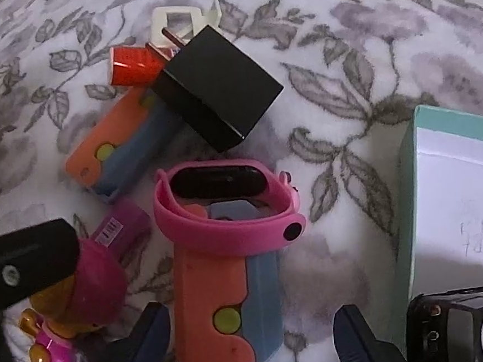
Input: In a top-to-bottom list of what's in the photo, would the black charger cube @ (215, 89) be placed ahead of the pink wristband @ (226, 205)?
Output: yes
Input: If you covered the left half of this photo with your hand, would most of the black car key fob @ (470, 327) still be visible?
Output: yes
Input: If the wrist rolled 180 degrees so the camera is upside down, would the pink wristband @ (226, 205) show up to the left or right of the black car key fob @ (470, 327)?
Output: right
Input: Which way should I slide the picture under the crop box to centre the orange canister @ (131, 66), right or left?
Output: right
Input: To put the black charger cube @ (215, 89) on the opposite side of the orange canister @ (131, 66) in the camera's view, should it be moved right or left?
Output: left
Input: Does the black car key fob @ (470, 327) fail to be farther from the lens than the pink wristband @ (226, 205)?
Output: yes
